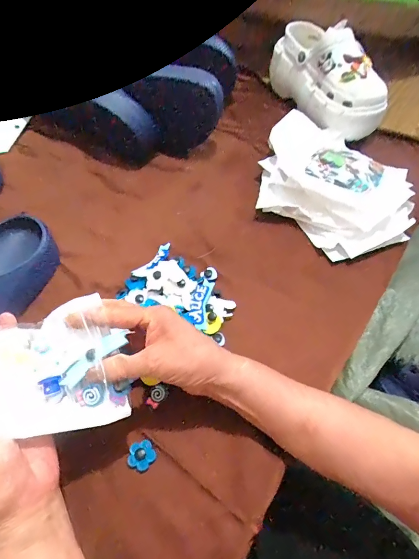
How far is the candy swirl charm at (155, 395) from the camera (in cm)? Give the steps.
Endpoints: (164, 384), (150, 407)
Physical span ≈ 2.7 cm
Apparent span = √((164 - 150)² + (407 - 384)²) = 27 px
Focal length ≈ 350 px
Distance = focal length · physical span / apparent span = 350 · 2.7 / 27 = 35.0 cm
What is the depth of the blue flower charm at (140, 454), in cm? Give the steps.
Endpoints: (143, 439), (143, 473)
Physical span ≈ 3.1 cm
Apparent span = 473 - 439 = 34 px
Distance = focal length · physical span / apparent span = 350 · 3.1 / 34 = 31.9 cm
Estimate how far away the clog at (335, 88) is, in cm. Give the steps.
Endpoints: (345, 20), (345, 140)
Physical span ≈ 19.9 cm
Apparent span = 140 - 20 = 120 px
Distance = focal length · physical span / apparent span = 350 · 19.9 / 120 = 58.0 cm
